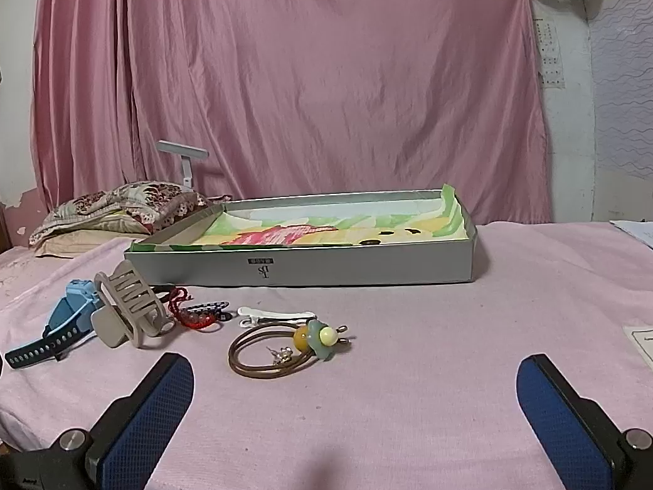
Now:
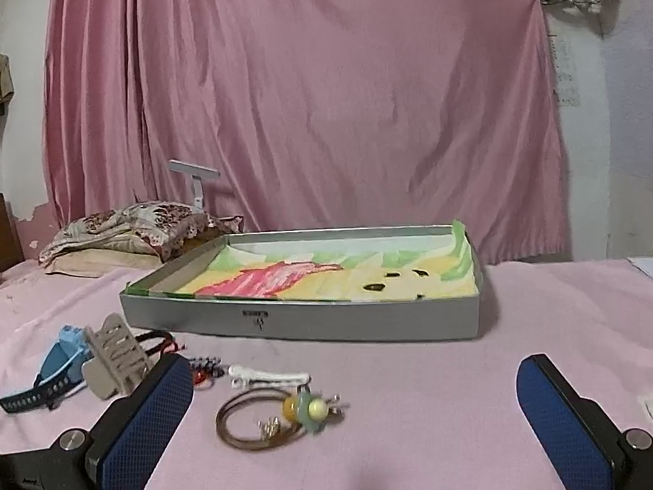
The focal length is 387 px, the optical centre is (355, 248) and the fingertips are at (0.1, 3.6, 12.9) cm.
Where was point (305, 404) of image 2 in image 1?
[316, 331]
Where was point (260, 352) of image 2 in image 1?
[265, 297]
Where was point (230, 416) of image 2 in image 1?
[242, 350]
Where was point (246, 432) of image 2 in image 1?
[259, 362]
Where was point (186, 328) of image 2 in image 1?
[191, 281]
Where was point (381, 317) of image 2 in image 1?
[380, 260]
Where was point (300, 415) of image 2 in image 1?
[312, 341]
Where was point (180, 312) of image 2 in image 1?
[186, 264]
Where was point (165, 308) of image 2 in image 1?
[171, 262]
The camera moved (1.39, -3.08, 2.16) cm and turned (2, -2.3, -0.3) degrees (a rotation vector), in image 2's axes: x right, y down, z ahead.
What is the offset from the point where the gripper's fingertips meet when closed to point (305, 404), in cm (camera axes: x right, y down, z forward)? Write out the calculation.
Match in image 1: (316, 331)
Lens distortion: too large to triangulate
Estimated depth ≈ 20.4 cm
Right of the camera ≈ -2.8 cm
Down from the camera ≈ 8.8 cm
From the fingertips = (right, down, depth) - fingertips = (-2.8, 8.8, 20.4) - (0.1, 3.6, 12.9) = (-2.9, 5.2, 7.5) cm
Between the fingers? no
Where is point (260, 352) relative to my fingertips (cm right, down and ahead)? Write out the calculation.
Match in image 1: (265, 297)
Lens distortion: too large to triangulate
Estimated depth ≈ 29.7 cm
Right of the camera ≈ -7.7 cm
Down from the camera ≈ 8.4 cm
From the fingertips = (right, down, depth) - fingertips = (-7.7, 8.4, 29.7) - (0.1, 3.6, 12.9) = (-7.8, 4.8, 16.8) cm
Between the fingers? no
